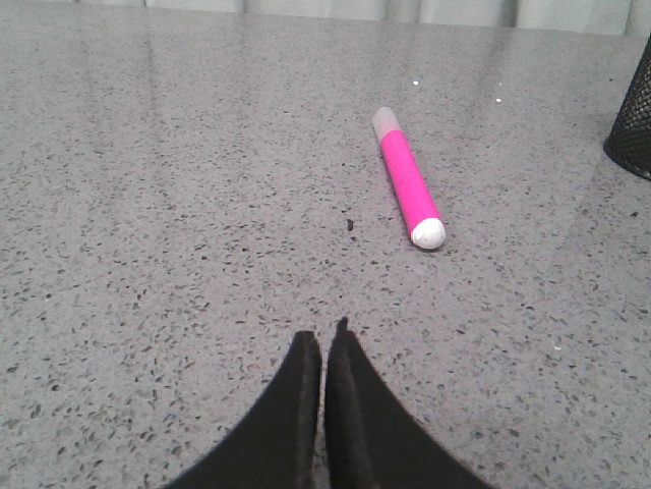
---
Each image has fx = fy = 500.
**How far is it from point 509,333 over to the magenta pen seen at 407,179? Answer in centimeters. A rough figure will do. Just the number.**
9

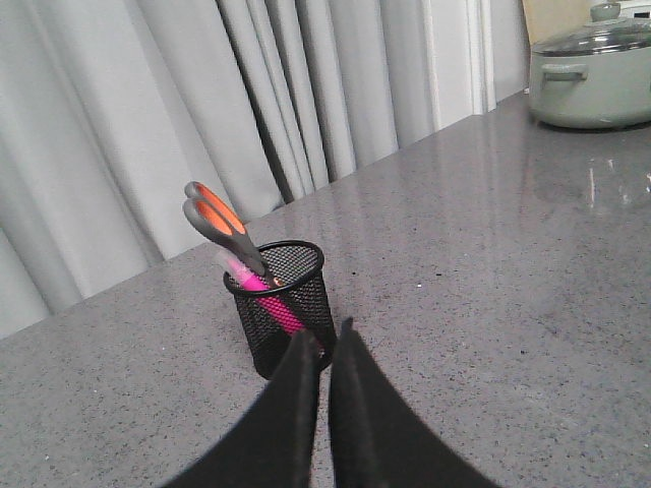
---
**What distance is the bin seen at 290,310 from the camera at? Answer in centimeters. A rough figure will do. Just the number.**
42

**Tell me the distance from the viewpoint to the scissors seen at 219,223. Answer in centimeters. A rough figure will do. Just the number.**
42

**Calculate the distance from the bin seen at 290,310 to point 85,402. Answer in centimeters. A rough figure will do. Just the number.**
21

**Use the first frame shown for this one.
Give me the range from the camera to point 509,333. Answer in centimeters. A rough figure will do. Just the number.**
19

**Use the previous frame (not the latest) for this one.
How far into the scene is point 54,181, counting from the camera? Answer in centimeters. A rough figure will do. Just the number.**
25

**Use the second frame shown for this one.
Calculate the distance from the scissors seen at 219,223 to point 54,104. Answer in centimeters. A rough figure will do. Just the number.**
29

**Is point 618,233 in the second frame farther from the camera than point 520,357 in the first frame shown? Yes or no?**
yes

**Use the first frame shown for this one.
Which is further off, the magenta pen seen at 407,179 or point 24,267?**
magenta pen seen at 407,179

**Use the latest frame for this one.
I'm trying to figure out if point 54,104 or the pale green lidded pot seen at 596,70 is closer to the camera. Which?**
point 54,104

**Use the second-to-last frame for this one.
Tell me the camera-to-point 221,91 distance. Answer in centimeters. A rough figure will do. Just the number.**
36

